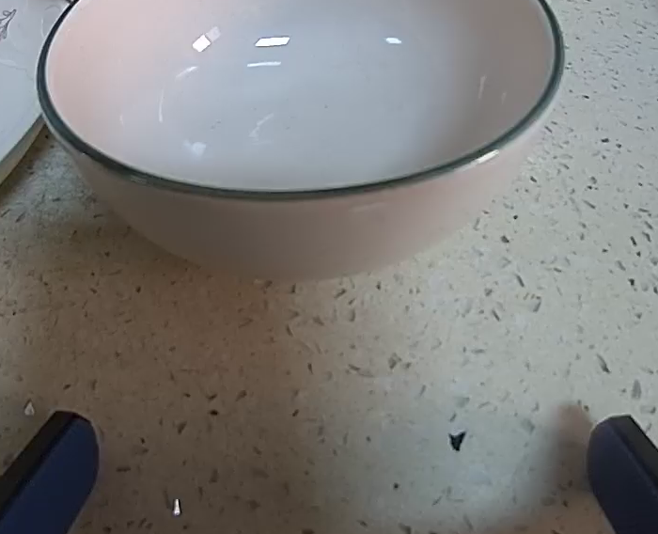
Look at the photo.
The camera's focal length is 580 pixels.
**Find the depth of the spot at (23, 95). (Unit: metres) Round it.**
The depth of the spot at (23, 95) is 0.18 m.

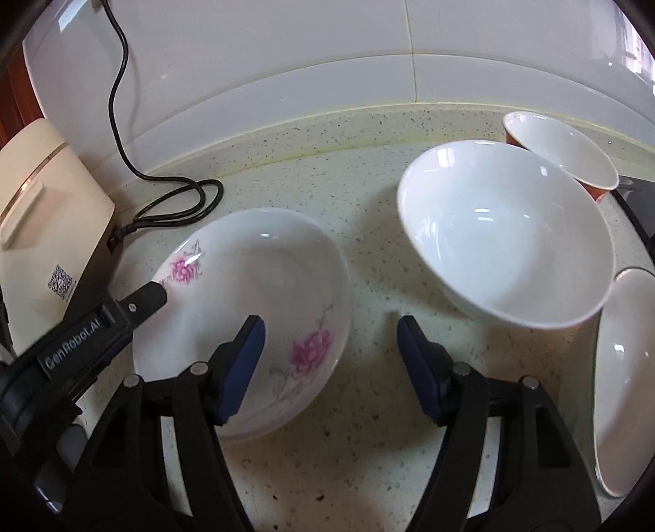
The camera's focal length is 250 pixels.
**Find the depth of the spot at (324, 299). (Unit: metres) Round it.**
The depth of the spot at (324, 299) is 0.13 m.

